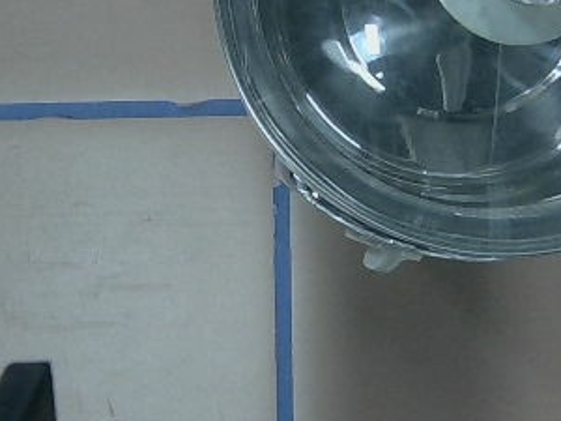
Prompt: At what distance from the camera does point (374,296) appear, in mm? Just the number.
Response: 514

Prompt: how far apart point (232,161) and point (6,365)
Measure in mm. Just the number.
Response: 184

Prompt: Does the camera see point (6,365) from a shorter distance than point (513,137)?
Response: No

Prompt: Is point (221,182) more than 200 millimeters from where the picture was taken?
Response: Yes

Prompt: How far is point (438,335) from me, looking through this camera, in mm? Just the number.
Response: 517

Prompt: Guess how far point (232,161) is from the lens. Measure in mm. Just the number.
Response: 504

